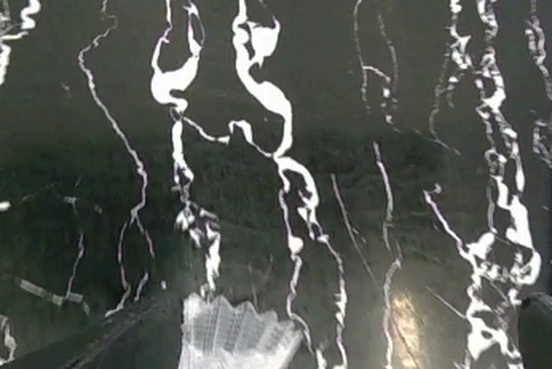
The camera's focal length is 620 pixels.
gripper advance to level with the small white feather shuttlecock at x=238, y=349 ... 5.9 centimetres
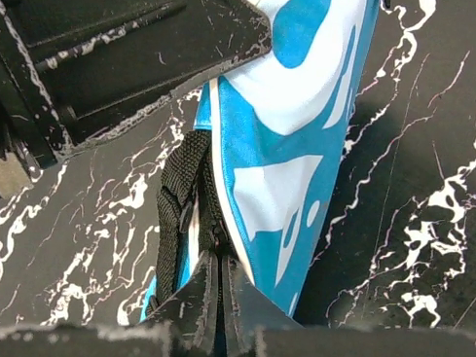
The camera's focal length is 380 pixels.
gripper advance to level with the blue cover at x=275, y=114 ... 3.6 centimetres
